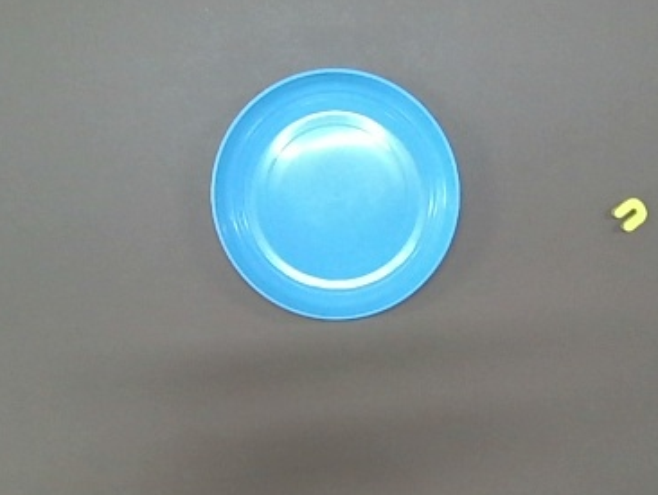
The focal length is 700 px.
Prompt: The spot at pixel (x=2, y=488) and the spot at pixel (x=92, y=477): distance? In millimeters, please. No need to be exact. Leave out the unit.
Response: 81

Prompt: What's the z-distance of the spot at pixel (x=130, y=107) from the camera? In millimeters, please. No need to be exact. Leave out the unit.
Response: 583

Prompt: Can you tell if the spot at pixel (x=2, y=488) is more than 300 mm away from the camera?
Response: Yes.

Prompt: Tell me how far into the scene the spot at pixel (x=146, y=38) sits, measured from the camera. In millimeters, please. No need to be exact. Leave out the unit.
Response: 579

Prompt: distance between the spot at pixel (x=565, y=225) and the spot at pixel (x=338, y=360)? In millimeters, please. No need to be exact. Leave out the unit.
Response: 225

